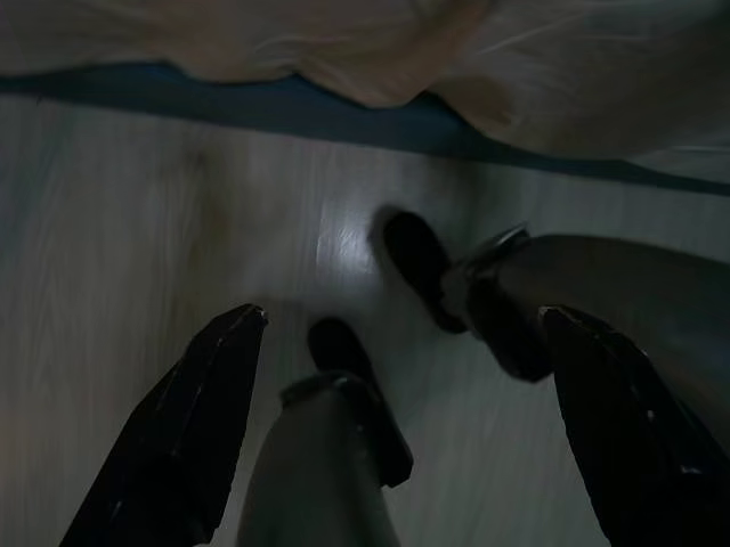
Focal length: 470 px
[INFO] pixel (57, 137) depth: 543mm
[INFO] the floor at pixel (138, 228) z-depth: 583mm
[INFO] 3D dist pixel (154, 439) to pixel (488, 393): 639mm
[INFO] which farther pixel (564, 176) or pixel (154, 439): pixel (564, 176)
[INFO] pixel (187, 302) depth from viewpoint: 611mm
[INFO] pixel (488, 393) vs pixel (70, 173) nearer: pixel (70, 173)
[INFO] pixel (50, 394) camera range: 591mm
